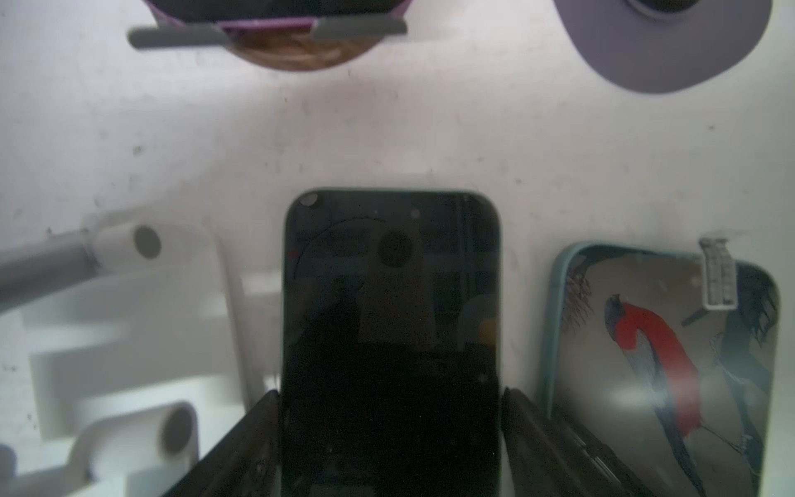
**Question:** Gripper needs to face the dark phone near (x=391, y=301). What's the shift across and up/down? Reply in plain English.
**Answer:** In its own frame, the gripper should go toward the dark phone near (x=391, y=301) by 0.0 inches to the left and 1.3 inches up.

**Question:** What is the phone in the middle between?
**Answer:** The gripper's fingers

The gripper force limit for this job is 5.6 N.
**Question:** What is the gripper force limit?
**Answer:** The gripper force limit is 5.6 N.

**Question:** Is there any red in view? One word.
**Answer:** Yes

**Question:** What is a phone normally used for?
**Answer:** It is used for making calls, sending messages and running apps.

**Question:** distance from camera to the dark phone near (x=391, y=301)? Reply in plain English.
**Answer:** From the viewpoint of this photo, the dark phone near (x=391, y=301) is 3.4 inches away.

